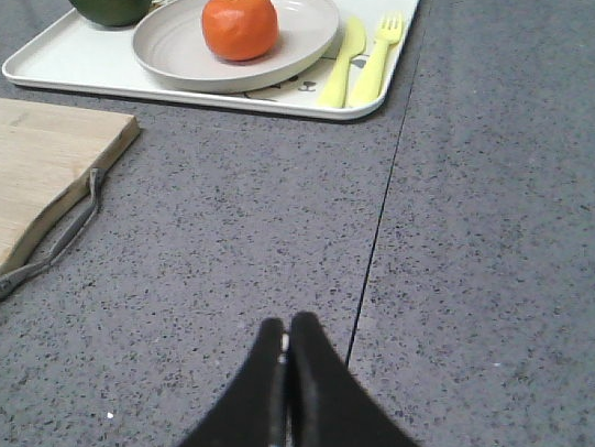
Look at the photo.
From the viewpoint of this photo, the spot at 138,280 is 33.9cm away.
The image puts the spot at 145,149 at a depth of 43.6cm.
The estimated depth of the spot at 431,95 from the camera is 45.8cm.
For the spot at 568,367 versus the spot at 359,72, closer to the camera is the spot at 568,367.
